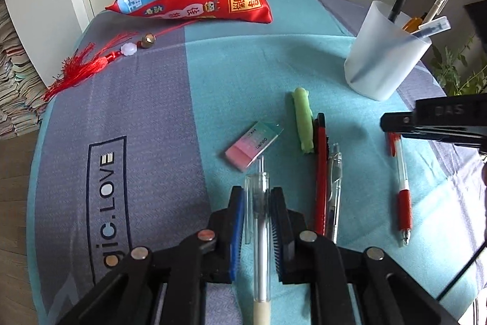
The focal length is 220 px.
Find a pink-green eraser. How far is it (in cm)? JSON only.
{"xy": [253, 145], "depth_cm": 16.5}
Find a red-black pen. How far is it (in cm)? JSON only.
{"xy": [320, 169], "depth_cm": 16.1}
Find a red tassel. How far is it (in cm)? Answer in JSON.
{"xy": [84, 66], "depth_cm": 18.4}
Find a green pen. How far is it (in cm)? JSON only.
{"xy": [303, 119], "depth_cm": 18.5}
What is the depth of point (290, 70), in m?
0.230
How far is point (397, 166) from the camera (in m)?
0.183
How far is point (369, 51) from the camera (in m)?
0.190
